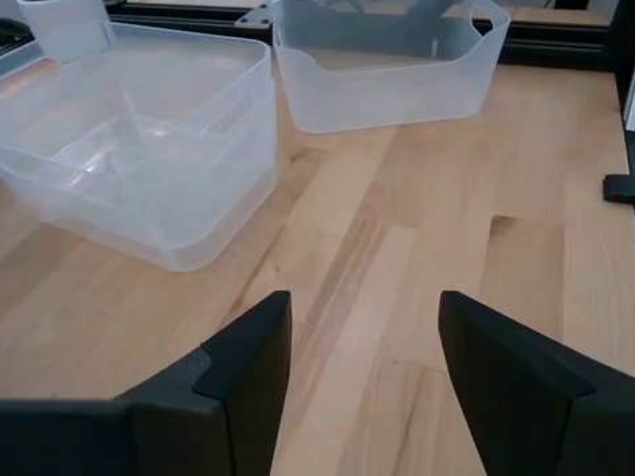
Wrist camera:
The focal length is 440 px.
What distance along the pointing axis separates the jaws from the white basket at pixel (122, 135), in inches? Around 12.8 in forward.
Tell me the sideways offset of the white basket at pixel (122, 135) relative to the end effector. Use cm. Around 20.2 cm to the left.
